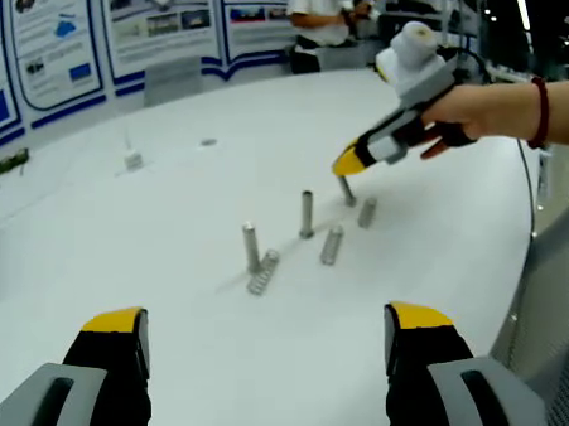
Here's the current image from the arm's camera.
* **distance from pixel (308,81) to pixel (172,93) (millimeters):** 987
* **foreground pick, pixel (415,33) vs pixel (308,81):** pixel (415,33)
* **further back: pixel (172,93) or pixel (314,330):** pixel (172,93)
* **pixel (401,3) / pixel (314,330) distance (millimeters):** 2604
* **camera distance pixel (401,3) minus pixel (198,410) (millimeters):** 1490
* **estimated depth of pixel (247,221) (millimeters):** 339
